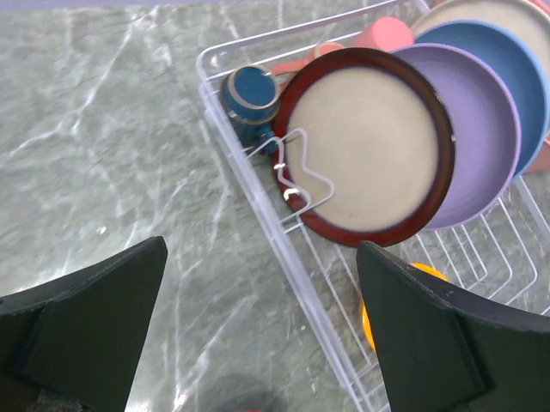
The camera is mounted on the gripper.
fingertip-to-dark-red-rimmed plate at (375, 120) distance (inches)	9.0
